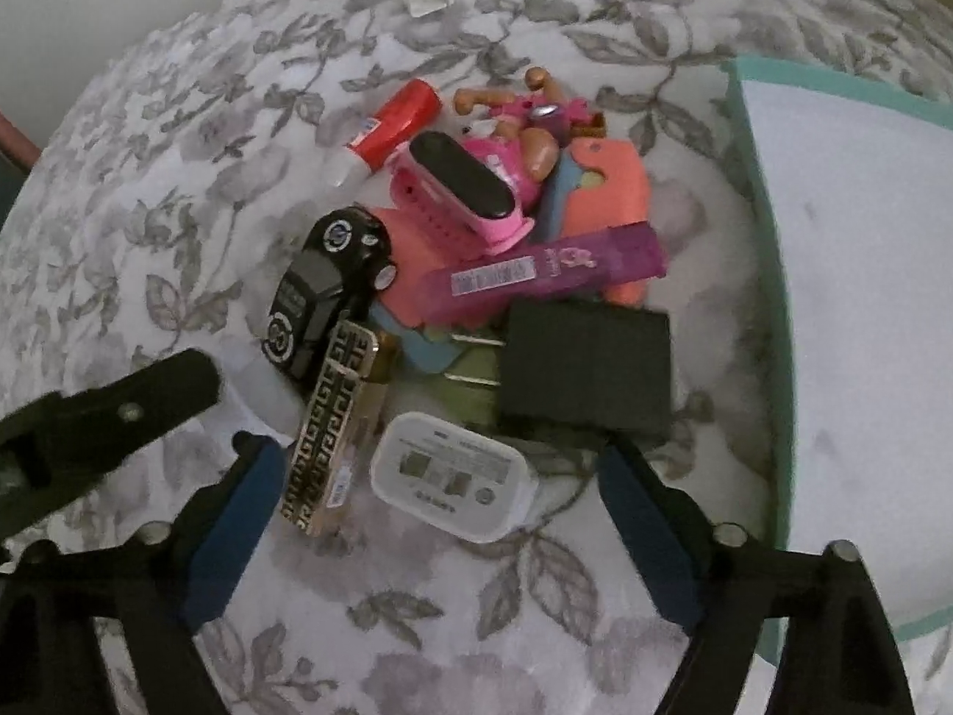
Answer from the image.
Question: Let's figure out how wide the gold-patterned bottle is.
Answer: I'd estimate 2.4 centimetres.

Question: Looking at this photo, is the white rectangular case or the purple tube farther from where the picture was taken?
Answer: It would be the purple tube.

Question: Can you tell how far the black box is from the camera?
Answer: Roughly 12.1 centimetres from the viewpoint.

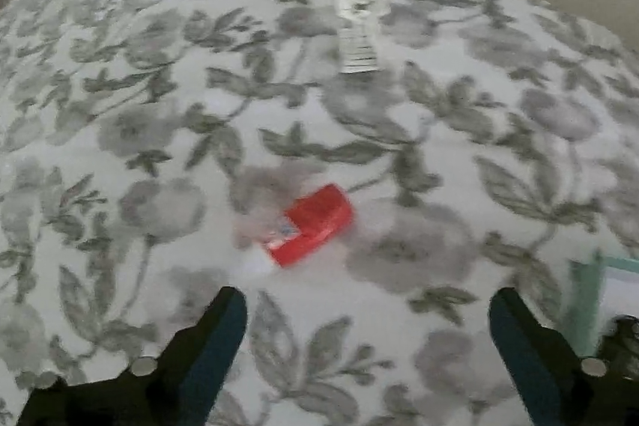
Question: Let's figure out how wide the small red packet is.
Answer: I'd estimate 2.7 centimetres.

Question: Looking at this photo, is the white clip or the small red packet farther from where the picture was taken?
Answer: It would be the white clip.

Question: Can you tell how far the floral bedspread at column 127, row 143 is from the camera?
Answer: Roughly 23.0 centimetres from the viewpoint.

